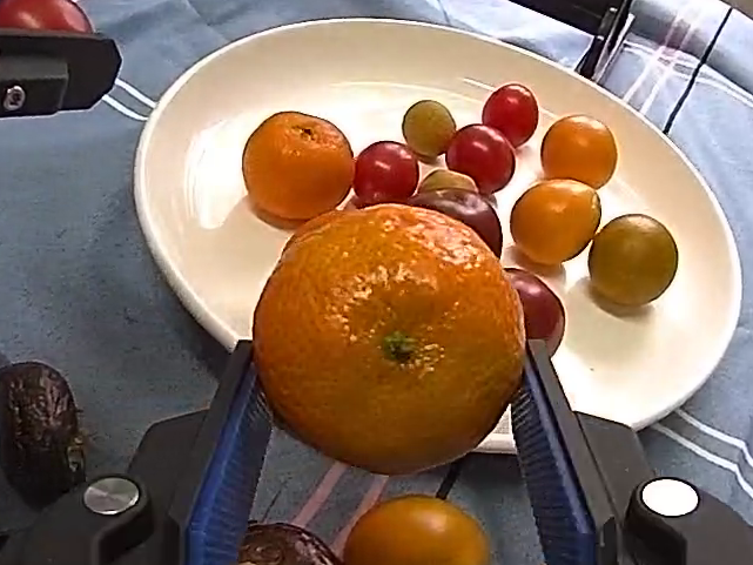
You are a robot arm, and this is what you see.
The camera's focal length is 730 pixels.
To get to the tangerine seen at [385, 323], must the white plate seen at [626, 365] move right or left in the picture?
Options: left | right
left
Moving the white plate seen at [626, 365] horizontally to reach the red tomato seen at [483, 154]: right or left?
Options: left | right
left
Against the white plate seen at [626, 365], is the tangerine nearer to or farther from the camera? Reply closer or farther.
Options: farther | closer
closer
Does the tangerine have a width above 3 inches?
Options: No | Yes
No
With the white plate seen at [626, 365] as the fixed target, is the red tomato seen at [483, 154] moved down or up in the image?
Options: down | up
down
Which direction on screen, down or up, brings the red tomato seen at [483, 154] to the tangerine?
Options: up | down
down
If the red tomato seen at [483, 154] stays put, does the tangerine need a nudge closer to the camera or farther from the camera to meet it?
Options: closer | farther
farther
